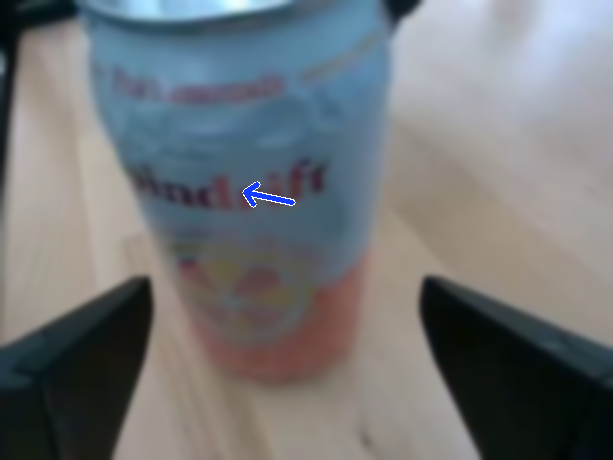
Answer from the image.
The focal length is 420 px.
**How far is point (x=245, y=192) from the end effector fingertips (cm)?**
Measured from the fingertips, point (x=245, y=192) is 4.0 cm away.

